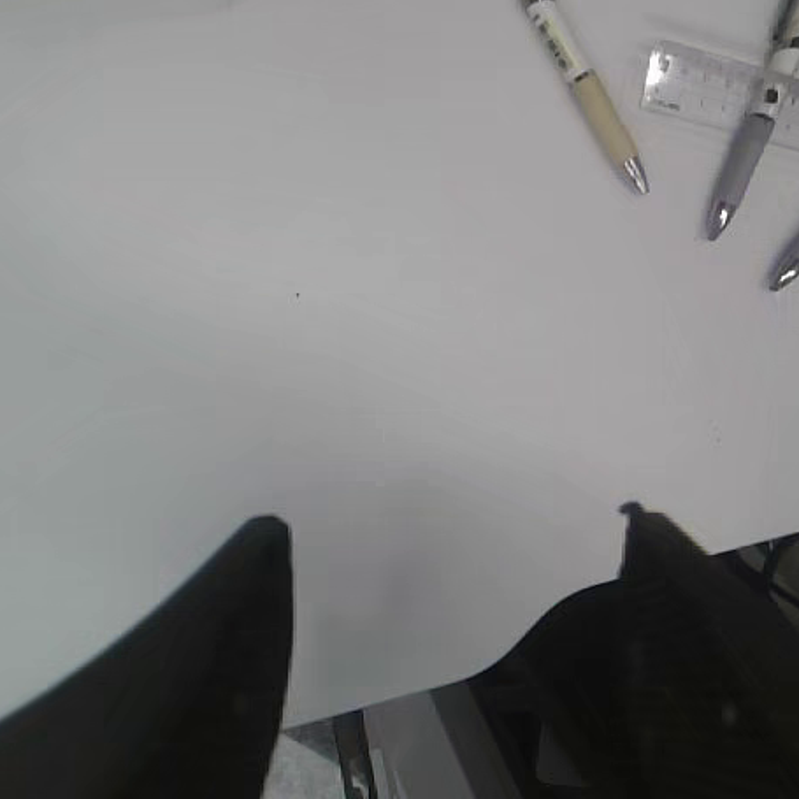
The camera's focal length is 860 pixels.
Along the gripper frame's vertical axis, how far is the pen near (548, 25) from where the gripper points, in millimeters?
up 69 mm

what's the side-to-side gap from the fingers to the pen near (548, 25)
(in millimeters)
right 38 mm

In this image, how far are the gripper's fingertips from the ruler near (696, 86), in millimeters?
about 305 mm

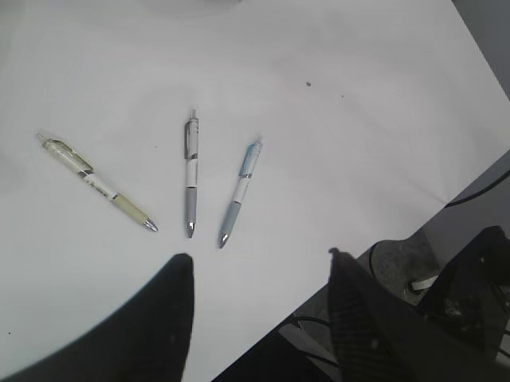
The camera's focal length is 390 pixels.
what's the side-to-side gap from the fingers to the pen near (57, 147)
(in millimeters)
left 198 mm

